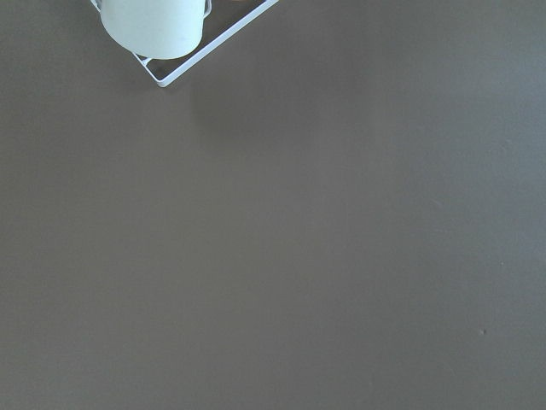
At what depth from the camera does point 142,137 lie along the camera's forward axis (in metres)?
0.377

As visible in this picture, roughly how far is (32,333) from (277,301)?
225 millimetres

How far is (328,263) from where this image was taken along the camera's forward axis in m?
0.386

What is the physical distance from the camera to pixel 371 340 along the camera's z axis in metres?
0.385

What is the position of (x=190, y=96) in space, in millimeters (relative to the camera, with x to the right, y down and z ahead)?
(-80, -106, 383)

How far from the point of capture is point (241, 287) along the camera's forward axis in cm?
37.7

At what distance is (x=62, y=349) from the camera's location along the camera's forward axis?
36.0 cm

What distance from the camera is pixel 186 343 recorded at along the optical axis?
1.214 feet

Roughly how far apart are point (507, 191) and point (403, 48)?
0.180 meters

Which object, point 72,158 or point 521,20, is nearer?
point 72,158

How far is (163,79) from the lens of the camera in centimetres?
37.8

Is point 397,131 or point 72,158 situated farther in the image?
point 397,131

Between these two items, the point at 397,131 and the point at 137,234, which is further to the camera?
the point at 397,131

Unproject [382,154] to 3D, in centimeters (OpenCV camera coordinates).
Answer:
(10.9, -5.3, 39.6)

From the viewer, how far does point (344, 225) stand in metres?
0.389

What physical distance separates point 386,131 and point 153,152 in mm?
228

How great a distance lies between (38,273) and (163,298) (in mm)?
115

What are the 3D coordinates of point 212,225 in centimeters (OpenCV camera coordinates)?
(-5.8, 1.8, 37.8)

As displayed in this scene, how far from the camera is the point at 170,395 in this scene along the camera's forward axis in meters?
0.366

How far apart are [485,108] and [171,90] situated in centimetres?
31.7

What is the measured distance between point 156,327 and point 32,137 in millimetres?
211
